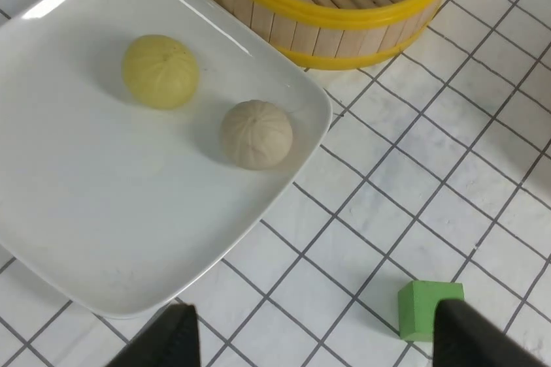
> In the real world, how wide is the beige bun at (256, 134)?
Approximately 5 centimeters
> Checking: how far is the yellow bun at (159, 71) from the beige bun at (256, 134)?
Approximately 8 centimeters
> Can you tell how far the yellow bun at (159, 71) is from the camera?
Approximately 42 centimeters
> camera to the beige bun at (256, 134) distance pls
Approximately 41 centimeters
